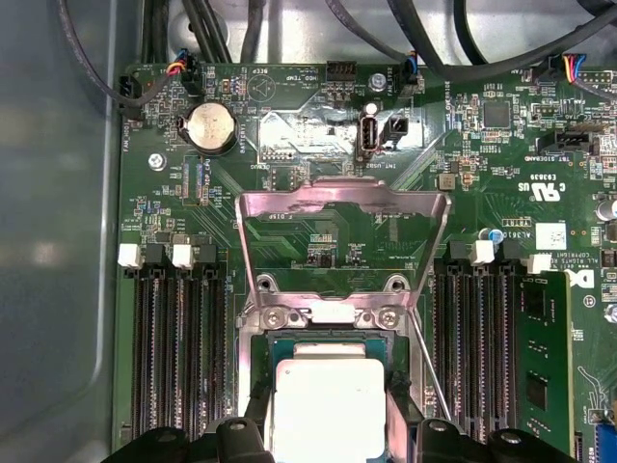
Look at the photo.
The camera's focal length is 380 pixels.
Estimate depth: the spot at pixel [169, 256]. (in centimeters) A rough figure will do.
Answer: Approx. 16 cm
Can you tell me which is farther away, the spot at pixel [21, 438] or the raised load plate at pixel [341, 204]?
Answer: The raised load plate at pixel [341, 204]
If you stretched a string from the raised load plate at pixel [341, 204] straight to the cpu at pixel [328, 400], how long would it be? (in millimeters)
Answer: Approx. 79 mm
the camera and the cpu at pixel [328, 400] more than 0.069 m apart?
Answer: Yes
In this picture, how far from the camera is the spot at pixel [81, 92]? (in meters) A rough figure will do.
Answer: Approx. 0.14 m
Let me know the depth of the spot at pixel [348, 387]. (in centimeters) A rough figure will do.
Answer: Approx. 15 cm
